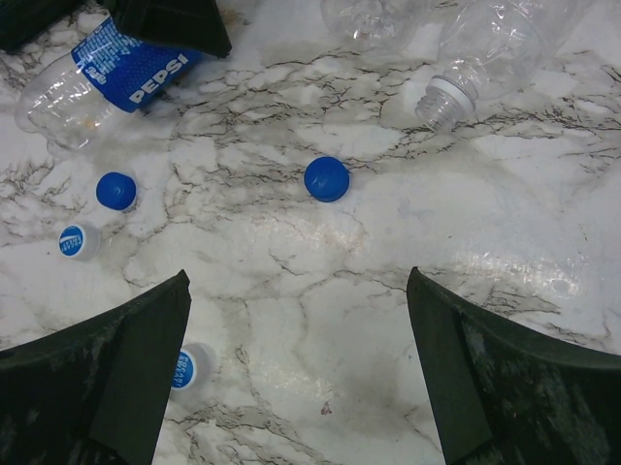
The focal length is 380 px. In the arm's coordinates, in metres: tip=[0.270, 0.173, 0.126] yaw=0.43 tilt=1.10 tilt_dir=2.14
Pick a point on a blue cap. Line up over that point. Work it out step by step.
Blue cap: pixel (326, 176)
Going straight down, the gripper lands at: (349, 297)
Error right in the picture ≈ -0.010 m
Error up in the picture ≈ 0.079 m
Picture right, in the arm's axes = (cos(yaw), sin(yaw)) = (cos(0.43), sin(0.43)) = (0.909, 0.417)
Picture up, in the arm's axes = (-sin(yaw), cos(yaw)) = (-0.417, 0.909)
Move = error right × picture right + error up × picture up = -0.010 × (0.909, 0.417) + 0.079 × (-0.417, 0.909) = (-0.042, 0.068) m
Target = tip + move = (0.270, 0.173) + (-0.042, 0.068) = (0.228, 0.241) m
Distance to move = √((-0.042)² + 0.068²) = 0.080 m
Lined up before moving (within 0.02 m)? 0.080 ≥ 0.02, so no
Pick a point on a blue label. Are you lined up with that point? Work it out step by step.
Blue label: pixel (128, 70)
Going straight down, the gripper lands at: (349, 297)
Error right in the picture ≈ -0.149 m
Error up in the picture ≈ 0.165 m
Picture right, in the arm's axes = (cos(yaw), sin(yaw)) = (cos(0.43), sin(0.43)) = (0.909, 0.417)
Picture up, in the arm's axes = (-sin(yaw), cos(yaw)) = (-0.417, 0.909)
Move = error right × picture right + error up × picture up = -0.149 × (0.909, 0.417) + 0.165 × (-0.417, 0.909) = (-0.204, 0.088) m
Target = tip + move = (0.270, 0.173) + (-0.204, 0.088) = (0.066, 0.261) m
Distance to move = √((-0.204)² + 0.088²) = 0.222 m
Lined up (within 0.02 m)? 0.222 ≥ 0.02, so no
